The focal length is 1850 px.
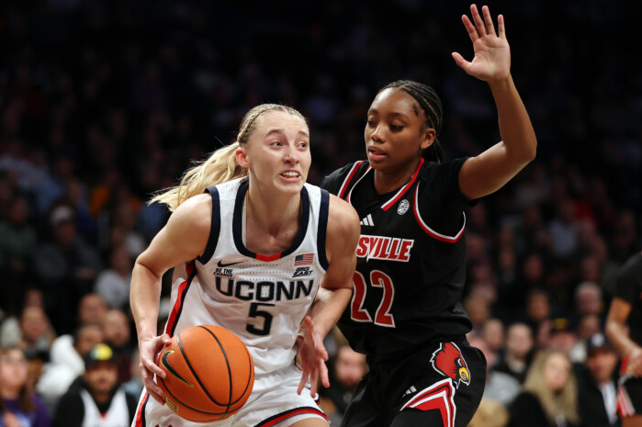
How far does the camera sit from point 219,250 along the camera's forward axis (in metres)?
7.35

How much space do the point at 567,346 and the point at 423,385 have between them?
9634mm

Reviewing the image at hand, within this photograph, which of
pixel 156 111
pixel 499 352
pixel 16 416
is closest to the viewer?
pixel 16 416

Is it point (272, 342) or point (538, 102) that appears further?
point (538, 102)

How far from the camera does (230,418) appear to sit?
24.8 feet

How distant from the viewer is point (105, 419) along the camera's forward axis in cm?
1379

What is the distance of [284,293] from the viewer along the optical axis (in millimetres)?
7484

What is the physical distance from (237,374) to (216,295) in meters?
0.68

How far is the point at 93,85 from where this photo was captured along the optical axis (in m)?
21.4

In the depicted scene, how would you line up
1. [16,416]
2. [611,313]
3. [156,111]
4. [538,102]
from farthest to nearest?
[538,102], [156,111], [16,416], [611,313]

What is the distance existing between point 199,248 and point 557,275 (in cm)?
1425

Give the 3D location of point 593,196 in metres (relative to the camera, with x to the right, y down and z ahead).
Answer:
(3.60, -0.23, 24.45)

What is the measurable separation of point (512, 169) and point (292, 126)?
0.95 metres

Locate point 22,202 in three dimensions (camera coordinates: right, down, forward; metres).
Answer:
(-2.88, -0.11, 17.83)

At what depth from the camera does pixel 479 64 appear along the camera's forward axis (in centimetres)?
744

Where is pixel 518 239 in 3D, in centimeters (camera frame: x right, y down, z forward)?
(233, 30, 2187)

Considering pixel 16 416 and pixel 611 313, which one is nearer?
pixel 611 313

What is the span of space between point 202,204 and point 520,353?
10010mm

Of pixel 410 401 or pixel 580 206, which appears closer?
pixel 410 401

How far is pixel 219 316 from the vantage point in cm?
762

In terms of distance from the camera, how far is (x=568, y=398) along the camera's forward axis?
1559 centimetres

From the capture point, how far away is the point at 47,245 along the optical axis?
18068 millimetres

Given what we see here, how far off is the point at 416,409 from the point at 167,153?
541 inches
